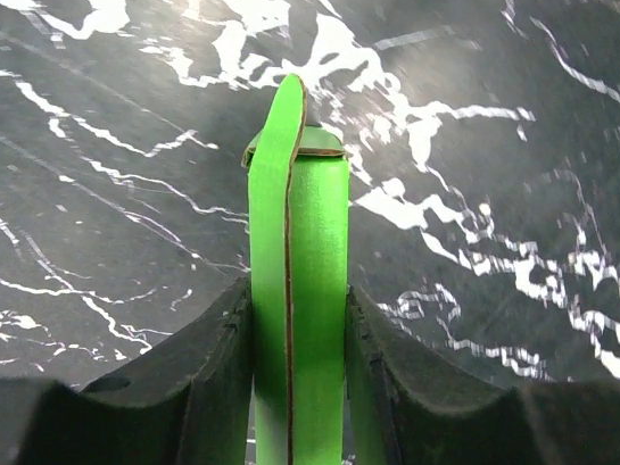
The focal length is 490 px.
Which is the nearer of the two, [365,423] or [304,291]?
[365,423]

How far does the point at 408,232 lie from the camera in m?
0.22

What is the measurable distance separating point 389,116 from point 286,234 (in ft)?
0.34

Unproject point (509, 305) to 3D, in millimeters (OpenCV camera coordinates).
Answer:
(96, 35, 236)

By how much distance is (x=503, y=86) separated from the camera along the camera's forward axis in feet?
0.65

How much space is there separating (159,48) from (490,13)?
0.412ft

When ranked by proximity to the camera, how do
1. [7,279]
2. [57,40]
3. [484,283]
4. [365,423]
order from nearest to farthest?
1. [365,423]
2. [57,40]
3. [7,279]
4. [484,283]

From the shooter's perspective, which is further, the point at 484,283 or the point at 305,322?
the point at 484,283

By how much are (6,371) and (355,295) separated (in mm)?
183

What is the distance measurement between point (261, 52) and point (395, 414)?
0.15 metres

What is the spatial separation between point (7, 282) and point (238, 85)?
127 millimetres

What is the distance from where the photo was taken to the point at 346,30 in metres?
0.18

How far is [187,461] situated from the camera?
6.3cm

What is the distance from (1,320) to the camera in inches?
8.27

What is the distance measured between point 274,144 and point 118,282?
12.5cm

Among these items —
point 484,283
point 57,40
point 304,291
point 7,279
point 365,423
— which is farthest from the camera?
point 484,283

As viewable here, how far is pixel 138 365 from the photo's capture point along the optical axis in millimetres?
81

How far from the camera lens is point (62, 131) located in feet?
0.61

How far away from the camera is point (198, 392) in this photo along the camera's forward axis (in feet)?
0.23

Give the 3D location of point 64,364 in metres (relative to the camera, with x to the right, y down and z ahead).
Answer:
(-0.111, 0.060, 0.221)

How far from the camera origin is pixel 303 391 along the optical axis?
0.408 feet

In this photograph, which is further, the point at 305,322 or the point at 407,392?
the point at 305,322

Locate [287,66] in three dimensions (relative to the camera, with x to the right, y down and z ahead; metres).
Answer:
(-0.009, -0.063, 0.185)
